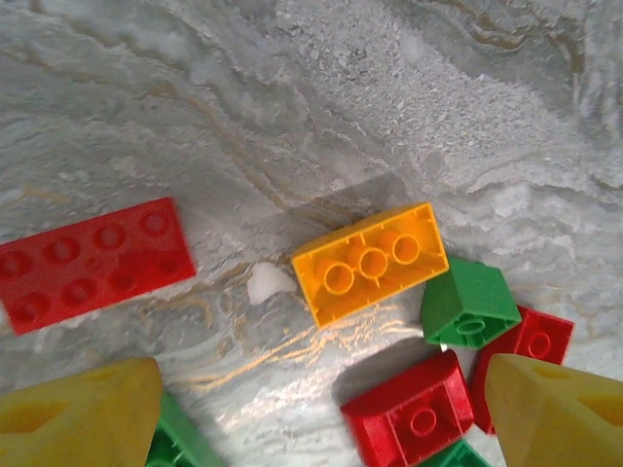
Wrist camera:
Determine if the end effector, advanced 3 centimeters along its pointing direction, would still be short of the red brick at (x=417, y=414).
yes

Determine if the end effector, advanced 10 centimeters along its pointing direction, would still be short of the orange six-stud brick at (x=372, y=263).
no

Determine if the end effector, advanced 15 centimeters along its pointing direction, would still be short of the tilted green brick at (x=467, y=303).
no

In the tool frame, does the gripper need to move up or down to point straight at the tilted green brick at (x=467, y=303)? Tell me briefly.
Move down.

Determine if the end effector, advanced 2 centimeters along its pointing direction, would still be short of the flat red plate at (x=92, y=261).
yes

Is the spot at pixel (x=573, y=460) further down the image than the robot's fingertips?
Yes.

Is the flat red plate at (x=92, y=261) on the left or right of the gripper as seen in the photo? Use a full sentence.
To reach the flat red plate at (x=92, y=261), the hand has to go left.

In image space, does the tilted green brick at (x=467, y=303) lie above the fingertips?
Yes.

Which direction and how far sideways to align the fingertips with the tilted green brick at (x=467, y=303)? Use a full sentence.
Compared with the fingertips, the tilted green brick at (x=467, y=303) sits off to the side by 0.063 meters to the right.

